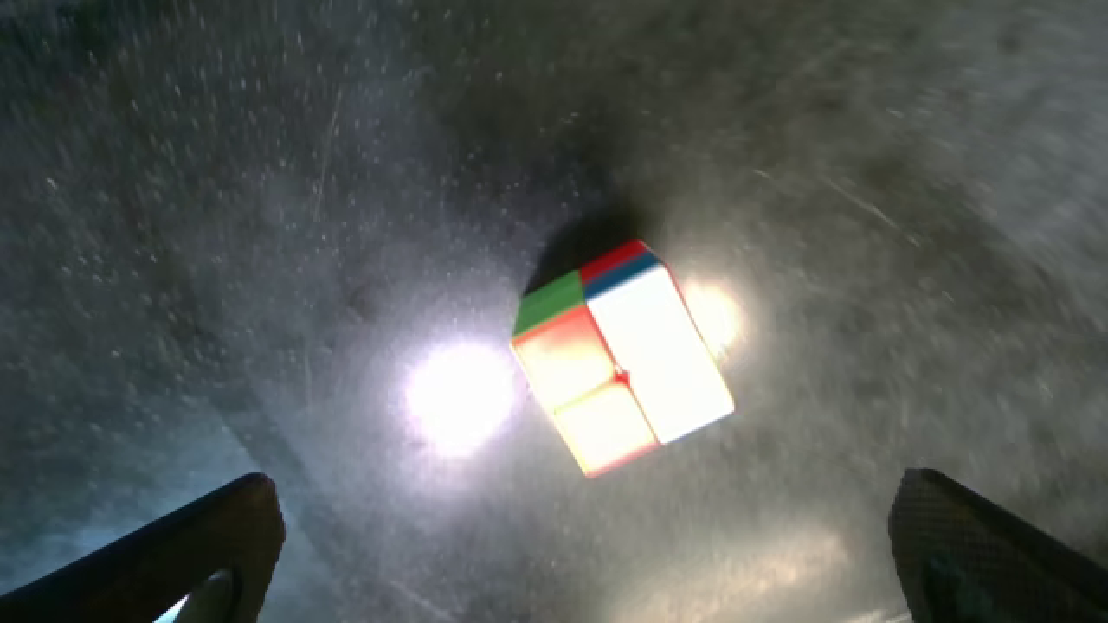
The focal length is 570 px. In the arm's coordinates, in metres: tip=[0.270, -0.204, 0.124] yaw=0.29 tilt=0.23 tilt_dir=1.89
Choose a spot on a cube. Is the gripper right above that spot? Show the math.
Cube: at (622, 353)
Where the gripper would land: (557, 358)
Offset right in the picture ≈ 0.018 m
Offset up in the picture ≈ 0.002 m
Picture right, in the arm's axes = (cos(yaw), sin(yaw)) = (cos(0.29), sin(0.29)) = (0.958, 0.286)
Picture up, in the arm's axes = (-sin(yaw), cos(yaw)) = (-0.286, 0.958)
Move = offset right · picture right + offset up · picture up = 0.018 · (0.958, 0.286) + 0.002 · (-0.286, 0.958) = (0.017, 0.007) m
New position = tip + move = (0.270, -0.204) + (0.017, 0.007) = (0.287, -0.197) m
Length of the move = √(0.017² + 0.007²) = 0.018 m
Lined up (within 0.02 m)? 0.018 < 0.02, so yes
